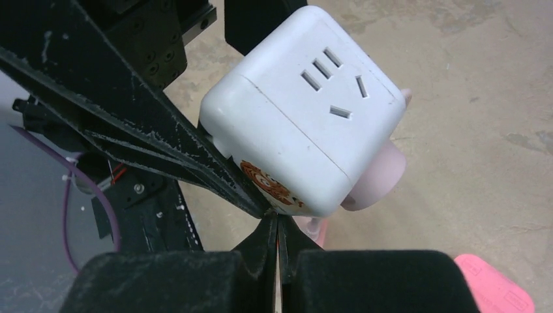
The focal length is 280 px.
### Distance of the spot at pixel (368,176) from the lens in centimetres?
10.9 centimeters

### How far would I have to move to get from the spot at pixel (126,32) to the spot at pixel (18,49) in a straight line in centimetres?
5.0 centimeters

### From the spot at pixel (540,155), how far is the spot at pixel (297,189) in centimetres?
33.1 centimeters

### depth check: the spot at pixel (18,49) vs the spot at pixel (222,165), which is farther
the spot at pixel (222,165)

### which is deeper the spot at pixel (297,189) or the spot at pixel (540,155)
the spot at pixel (540,155)

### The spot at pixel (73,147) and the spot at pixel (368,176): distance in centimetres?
34.5 centimeters

